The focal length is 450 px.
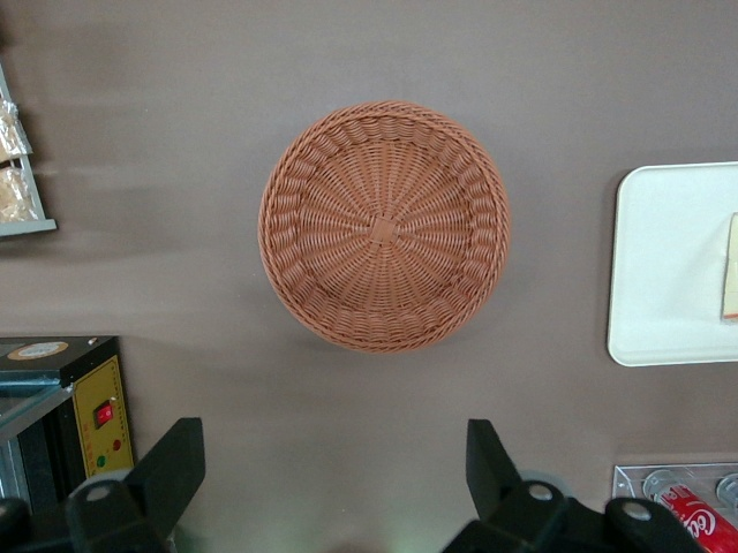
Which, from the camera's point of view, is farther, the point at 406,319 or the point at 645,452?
the point at 645,452

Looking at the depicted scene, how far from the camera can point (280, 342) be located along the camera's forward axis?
60.7 cm

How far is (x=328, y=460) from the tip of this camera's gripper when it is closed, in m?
0.525

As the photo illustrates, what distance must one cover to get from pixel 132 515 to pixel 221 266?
1.688 feet

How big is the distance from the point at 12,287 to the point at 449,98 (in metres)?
0.619

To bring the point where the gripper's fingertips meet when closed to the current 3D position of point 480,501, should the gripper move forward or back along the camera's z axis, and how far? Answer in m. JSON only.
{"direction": "back", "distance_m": 0.035}

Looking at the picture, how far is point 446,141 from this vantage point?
20.00 inches

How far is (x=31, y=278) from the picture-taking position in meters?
0.589

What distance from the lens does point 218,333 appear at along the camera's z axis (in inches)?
23.81

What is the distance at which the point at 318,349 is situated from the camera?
1.998ft

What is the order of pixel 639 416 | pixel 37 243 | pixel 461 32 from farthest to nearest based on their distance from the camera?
pixel 639 416, pixel 37 243, pixel 461 32

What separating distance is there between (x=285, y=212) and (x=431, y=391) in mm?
312

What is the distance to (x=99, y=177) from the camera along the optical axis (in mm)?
562

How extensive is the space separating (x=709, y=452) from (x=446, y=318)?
0.448 m

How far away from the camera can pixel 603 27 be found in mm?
524

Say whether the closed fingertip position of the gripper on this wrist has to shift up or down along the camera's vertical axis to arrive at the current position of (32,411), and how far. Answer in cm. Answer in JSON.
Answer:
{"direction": "down", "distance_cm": 7.8}

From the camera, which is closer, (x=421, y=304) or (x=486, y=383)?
(x=421, y=304)

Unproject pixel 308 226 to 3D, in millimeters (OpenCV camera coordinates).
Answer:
(-80, -70, 561)

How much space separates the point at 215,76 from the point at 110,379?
0.407m

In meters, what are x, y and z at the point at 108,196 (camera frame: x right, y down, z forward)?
(-0.335, -0.110, 0.566)

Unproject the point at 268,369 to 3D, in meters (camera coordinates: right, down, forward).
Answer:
(-0.143, 0.119, 0.616)

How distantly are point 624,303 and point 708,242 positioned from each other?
12.9 centimetres

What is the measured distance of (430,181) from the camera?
1.795ft

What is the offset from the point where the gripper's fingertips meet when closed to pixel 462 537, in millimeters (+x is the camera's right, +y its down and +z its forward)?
(29, -5, -80)

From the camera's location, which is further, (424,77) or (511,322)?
(511,322)

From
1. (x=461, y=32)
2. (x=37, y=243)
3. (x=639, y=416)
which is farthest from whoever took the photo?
(x=639, y=416)

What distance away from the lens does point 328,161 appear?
542 mm
